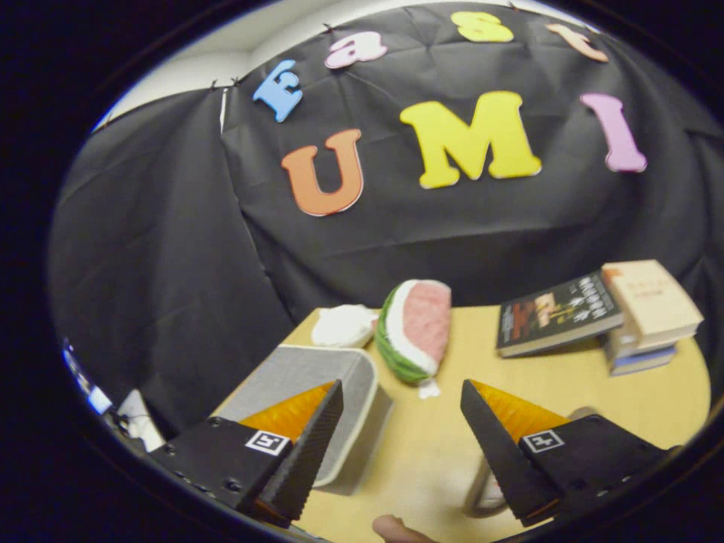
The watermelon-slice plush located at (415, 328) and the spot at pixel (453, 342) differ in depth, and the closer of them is the watermelon-slice plush located at (415, 328).
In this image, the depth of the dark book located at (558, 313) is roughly 352 mm.
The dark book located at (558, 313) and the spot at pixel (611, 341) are 154 mm apart.
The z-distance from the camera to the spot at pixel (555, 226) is 510 mm.
